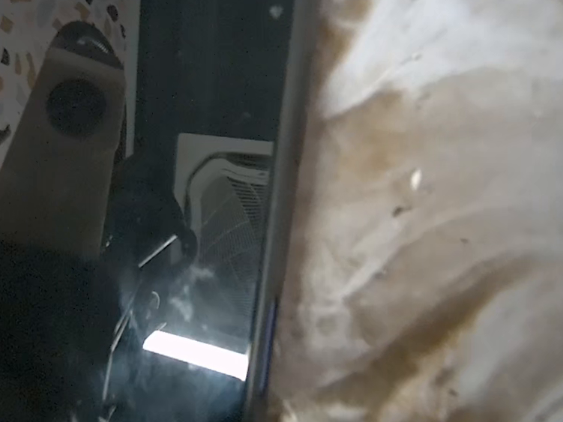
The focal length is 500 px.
> Give me the range from the camera to pixel <44, 402>. (Unit: millimeters)
114 millimetres
> Kindly provide the distance between pixel <520, 193> and pixel <516, 336>. (Unit: millimeters)
22 millimetres
> How far does the camera sit from pixel <166, 381>? (Unit: millimeters)
105 millimetres
